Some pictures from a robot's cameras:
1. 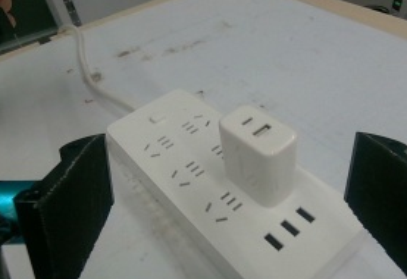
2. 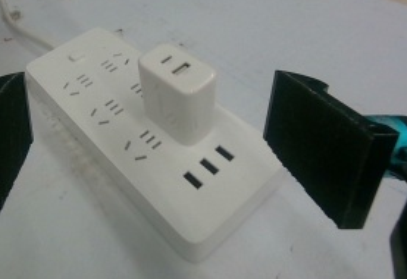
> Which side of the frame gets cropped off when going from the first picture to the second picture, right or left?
left
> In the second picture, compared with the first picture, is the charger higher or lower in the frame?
higher
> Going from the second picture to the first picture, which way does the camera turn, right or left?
left
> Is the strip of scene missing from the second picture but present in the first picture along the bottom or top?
top
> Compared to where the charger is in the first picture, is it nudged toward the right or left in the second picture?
left
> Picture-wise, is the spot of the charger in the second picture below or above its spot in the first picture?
above
